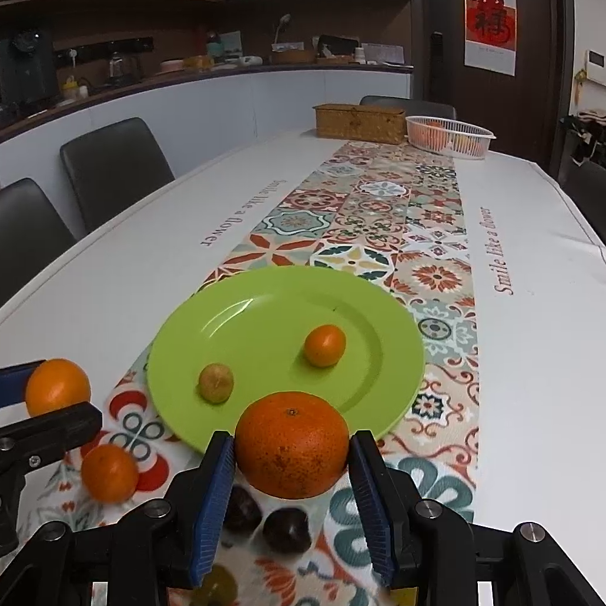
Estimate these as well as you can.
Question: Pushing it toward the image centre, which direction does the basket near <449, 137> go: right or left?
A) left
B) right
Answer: A)

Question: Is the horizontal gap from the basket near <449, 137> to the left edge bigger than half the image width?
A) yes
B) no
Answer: A)

